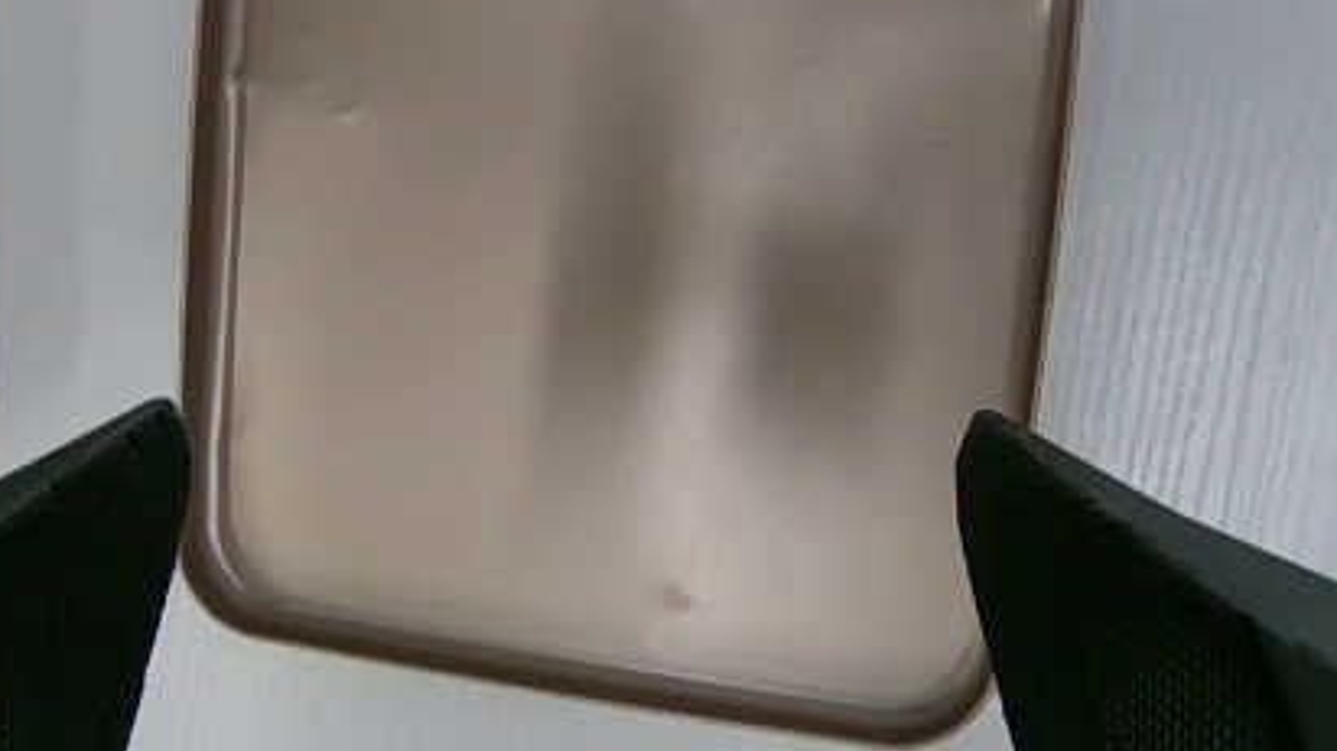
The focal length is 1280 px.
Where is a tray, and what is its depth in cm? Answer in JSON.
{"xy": [632, 154], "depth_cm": 27.3}
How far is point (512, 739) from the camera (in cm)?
29.3
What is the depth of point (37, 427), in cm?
31.4
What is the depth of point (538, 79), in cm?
27.6
